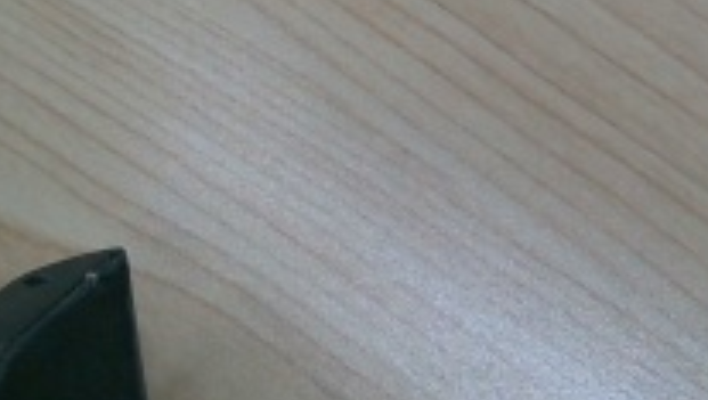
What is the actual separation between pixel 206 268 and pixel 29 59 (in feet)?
0.168

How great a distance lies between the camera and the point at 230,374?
10.0 centimetres

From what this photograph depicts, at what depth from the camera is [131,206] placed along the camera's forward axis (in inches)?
4.49

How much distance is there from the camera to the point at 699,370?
0.305ft

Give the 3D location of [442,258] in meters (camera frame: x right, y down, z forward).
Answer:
(0.013, 0.008, 0.105)

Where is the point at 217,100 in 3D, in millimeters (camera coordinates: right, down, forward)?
(-21, -16, 122)

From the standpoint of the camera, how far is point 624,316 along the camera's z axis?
98 mm

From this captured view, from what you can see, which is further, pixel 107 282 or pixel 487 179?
pixel 487 179

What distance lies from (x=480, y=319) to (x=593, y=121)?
37mm

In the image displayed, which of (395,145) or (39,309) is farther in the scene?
(395,145)

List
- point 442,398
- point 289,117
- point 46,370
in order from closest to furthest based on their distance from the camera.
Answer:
point 46,370 < point 442,398 < point 289,117

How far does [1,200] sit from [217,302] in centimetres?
3.8

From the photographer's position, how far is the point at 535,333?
98 mm

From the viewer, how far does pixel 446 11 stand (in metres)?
0.126

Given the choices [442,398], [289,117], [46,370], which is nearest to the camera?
[46,370]

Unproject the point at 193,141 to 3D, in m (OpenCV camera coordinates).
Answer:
(-0.024, -0.009, 0.119)

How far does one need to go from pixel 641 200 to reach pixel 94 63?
9.0 centimetres

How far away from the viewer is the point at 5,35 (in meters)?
0.133

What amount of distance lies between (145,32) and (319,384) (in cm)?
6.8

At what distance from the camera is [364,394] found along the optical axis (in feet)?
0.317

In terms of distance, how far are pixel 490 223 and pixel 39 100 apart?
75 millimetres

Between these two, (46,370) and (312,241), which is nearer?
(46,370)

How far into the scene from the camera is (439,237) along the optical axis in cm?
10.6
